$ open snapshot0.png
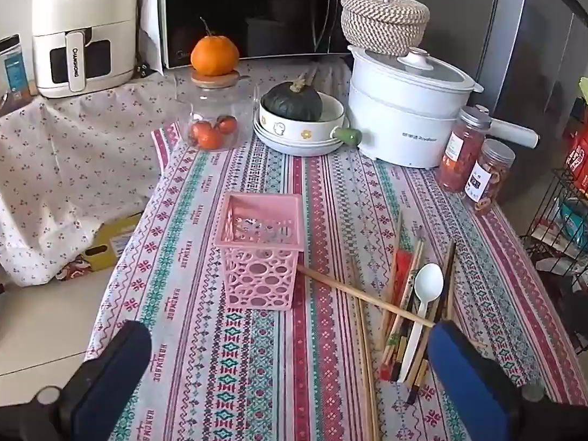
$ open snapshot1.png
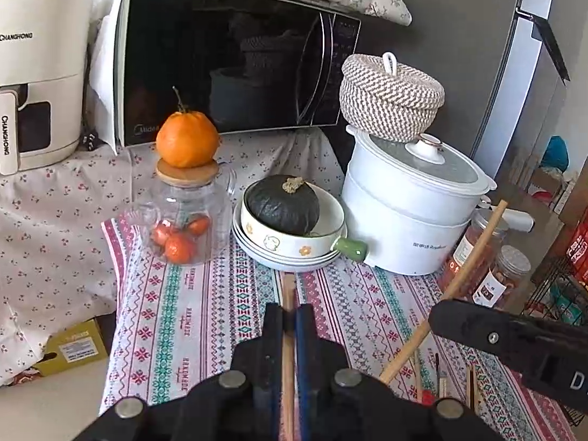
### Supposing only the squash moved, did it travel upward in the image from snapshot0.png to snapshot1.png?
No

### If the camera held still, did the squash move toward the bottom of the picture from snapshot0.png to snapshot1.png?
Yes

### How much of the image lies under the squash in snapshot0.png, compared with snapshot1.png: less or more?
More

